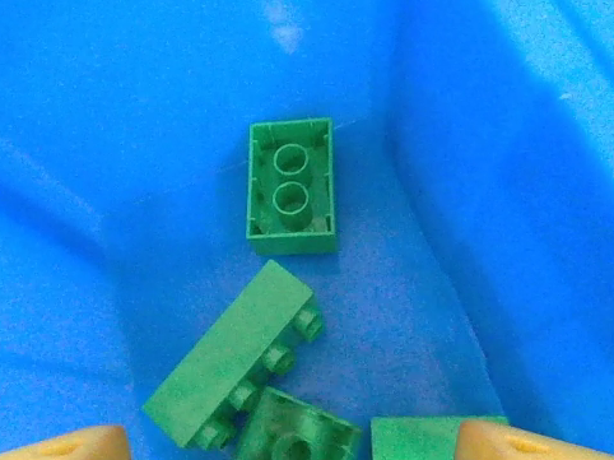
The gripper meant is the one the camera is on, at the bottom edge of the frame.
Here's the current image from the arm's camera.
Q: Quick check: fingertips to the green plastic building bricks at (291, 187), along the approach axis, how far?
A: About 0.105 metres.
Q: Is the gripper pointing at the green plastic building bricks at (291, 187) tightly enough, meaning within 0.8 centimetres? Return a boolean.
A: false
